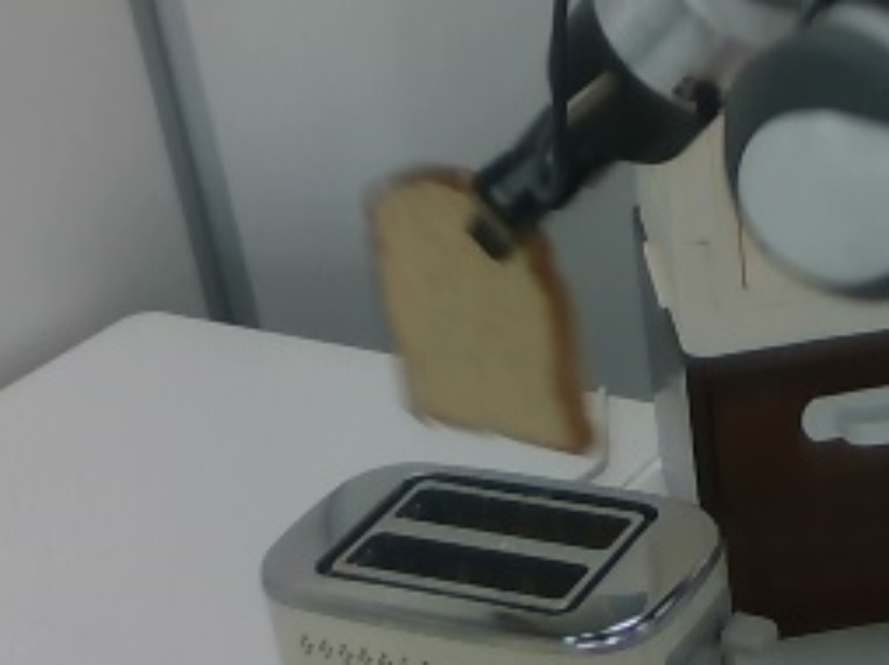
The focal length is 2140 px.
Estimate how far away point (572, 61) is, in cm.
88.7
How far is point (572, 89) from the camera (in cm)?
89.1
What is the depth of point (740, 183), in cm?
75.0
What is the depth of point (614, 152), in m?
0.905
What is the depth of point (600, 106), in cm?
88.7
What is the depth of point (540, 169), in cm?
91.8
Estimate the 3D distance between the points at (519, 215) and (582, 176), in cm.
4.2
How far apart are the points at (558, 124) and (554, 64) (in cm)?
2.5
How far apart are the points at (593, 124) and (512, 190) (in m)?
0.049
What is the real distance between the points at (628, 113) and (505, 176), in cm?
6.7
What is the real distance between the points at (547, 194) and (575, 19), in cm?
9.7
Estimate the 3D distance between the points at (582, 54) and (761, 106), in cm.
17.3
